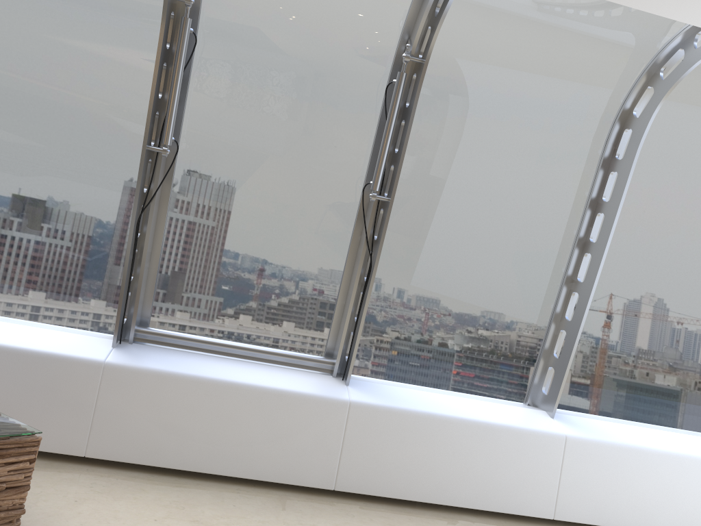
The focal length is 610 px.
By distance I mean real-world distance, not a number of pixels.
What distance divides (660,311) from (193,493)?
3602mm

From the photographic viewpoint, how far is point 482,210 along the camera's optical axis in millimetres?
4286

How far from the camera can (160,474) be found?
3739mm

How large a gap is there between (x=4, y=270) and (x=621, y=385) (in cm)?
456

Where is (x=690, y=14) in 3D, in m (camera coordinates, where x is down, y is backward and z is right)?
(-1.20, -2.92, 1.64)

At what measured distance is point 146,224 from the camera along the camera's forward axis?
4.00 meters

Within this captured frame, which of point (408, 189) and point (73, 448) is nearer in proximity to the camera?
point (73, 448)

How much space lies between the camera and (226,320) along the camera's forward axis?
4261 millimetres

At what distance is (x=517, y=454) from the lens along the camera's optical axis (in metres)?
4.12

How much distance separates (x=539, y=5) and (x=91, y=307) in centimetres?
347

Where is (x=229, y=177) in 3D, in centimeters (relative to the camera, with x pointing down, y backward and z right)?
(-57, -403, -80)

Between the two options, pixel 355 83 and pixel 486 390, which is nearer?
pixel 355 83

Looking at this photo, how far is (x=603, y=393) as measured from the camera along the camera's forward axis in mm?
4754

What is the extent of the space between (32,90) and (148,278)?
1366 mm

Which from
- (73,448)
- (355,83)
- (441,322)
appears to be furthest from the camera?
(441,322)

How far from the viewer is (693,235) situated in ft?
14.8

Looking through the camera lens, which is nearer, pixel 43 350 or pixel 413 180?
pixel 43 350

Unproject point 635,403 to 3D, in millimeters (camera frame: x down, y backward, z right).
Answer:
(1109, -4808, 2258)

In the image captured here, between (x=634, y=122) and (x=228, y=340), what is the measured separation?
3.12 metres

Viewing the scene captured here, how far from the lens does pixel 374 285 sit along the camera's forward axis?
4326mm

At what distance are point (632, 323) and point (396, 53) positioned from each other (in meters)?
2.69

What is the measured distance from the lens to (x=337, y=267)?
426cm

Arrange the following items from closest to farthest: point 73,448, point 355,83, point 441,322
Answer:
1. point 73,448
2. point 355,83
3. point 441,322
